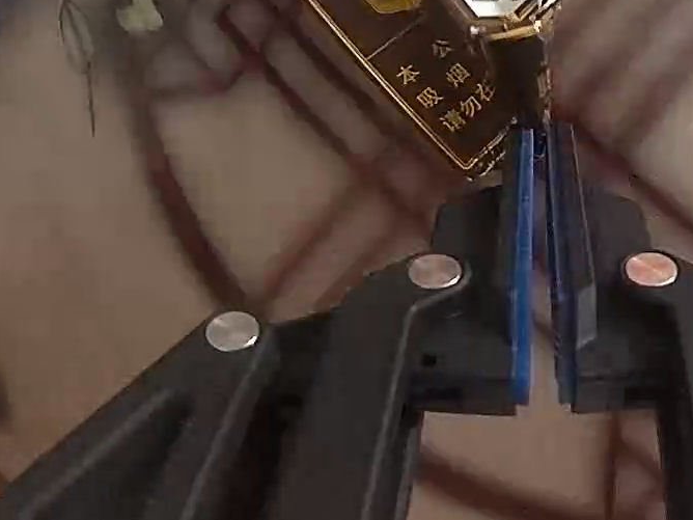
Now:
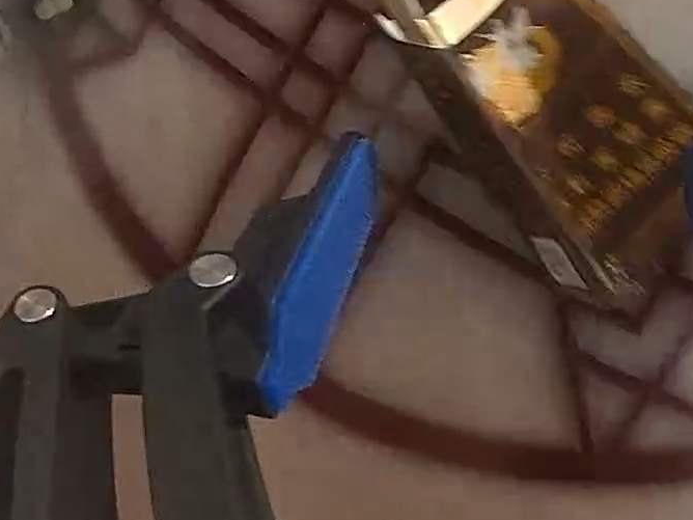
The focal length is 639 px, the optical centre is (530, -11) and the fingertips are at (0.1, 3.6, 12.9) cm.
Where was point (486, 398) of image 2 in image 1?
[527, 461]
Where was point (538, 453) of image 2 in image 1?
[563, 513]
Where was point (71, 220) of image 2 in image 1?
[144, 244]
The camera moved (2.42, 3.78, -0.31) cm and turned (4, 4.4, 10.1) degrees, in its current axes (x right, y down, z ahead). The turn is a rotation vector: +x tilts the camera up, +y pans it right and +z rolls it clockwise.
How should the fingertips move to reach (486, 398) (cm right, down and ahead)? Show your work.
Same point in image 1: (527, 461)
Lens distortion: too large to triangulate
Depth ≈ 13.2 cm
Right of the camera ≈ -1.1 cm
Down from the camera ≈ 9.9 cm
Offset = (right, down, depth) − fingertips = (-1.1, 9.9, 13.2) − (0.1, 3.6, 12.9) = (-1.2, 6.3, 0.3) cm
Would closing now pinch that exact spot? no
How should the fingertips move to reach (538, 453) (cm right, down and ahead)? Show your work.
Same point in image 1: (563, 513)
Lens distortion: too large to triangulate
Depth ≈ 12.8 cm
Right of the camera ≈ 0.2 cm
Down from the camera ≈ 11.5 cm
Offset = (right, down, depth) − fingertips = (0.2, 11.5, 12.8) − (0.1, 3.6, 12.9) = (0.1, 7.9, -0.1) cm
Would closing now pinch that exact spot? no
